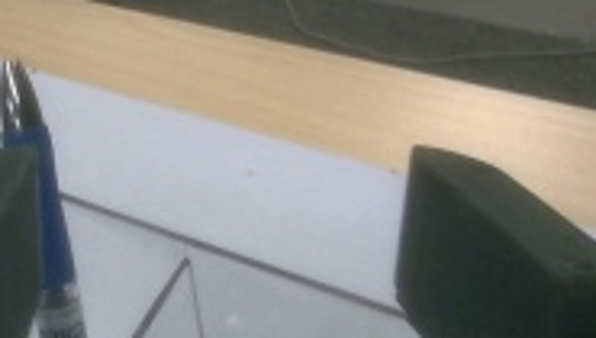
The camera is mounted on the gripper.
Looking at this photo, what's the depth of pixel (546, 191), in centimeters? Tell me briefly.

The range from the camera to pixel (546, 191) is 34.0 centimeters.

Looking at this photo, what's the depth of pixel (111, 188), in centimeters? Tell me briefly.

The range from the camera to pixel (111, 188) is 30.7 centimeters.

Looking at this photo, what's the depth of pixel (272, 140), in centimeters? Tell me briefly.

The range from the camera to pixel (272, 140) is 33.1 centimeters.

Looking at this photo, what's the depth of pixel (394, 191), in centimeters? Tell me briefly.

The range from the camera to pixel (394, 191) is 31.0 centimeters.

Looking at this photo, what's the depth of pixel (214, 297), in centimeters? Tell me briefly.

The range from the camera to pixel (214, 297) is 16.3 centimeters.

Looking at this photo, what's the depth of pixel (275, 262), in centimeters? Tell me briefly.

The range from the camera to pixel (275, 262) is 28.0 centimeters.

